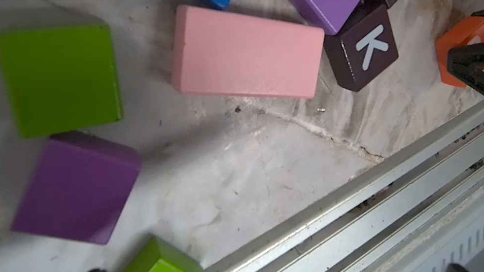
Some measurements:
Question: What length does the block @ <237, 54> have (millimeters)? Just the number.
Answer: 60

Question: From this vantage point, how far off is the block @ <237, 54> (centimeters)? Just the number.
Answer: 12.5

